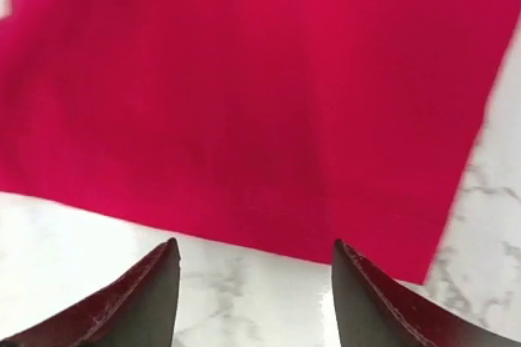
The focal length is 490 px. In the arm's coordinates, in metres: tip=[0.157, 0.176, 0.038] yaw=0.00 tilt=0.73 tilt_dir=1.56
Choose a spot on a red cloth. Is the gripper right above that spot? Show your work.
Red cloth: pixel (251, 66)
Going straight down, the gripper lands at: (254, 233)
Gap right in the picture ≈ 0.000 m
Gap up in the picture ≈ 0.059 m
Picture right, in the arm's axes = (cos(yaw), sin(yaw)) = (cos(0.00), sin(0.00)) = (1.000, 0.000)
Picture up, in the arm's axes = (-sin(yaw), cos(yaw)) = (0.000, 1.000)
Move = gap right × picture right + gap up × picture up = 0.000 × (1.000, 0.000) + 0.059 × (0.000, 1.000) = (0.000, 0.059) m
Target = tip + move = (0.157, 0.176) + (0.000, 0.059) = (0.157, 0.235) m
Length of the move = √(0.000² + 0.059²) = 0.059 m
Lined up (within 0.02 m)? 0.059 ≥ 0.02, so no
